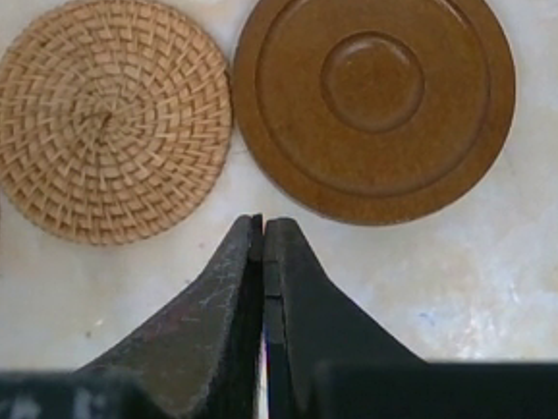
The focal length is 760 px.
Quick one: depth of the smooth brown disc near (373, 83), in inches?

11.5 inches

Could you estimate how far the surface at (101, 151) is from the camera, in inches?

11.5 inches

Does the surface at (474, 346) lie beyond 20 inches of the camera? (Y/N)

N

